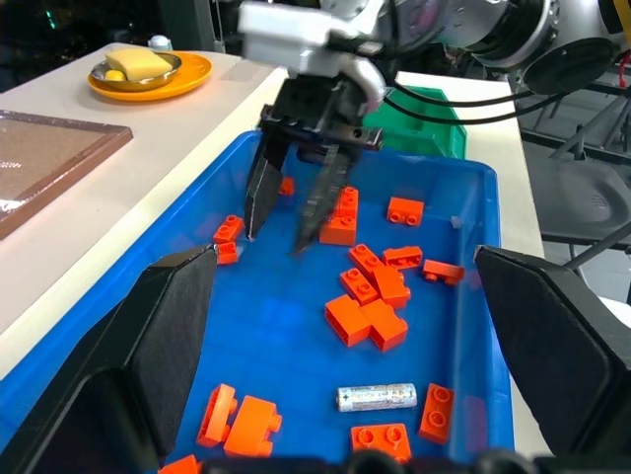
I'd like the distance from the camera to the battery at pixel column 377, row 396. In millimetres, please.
Maybe 226 mm.

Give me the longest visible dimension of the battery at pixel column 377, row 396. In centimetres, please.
4.7 cm end to end.

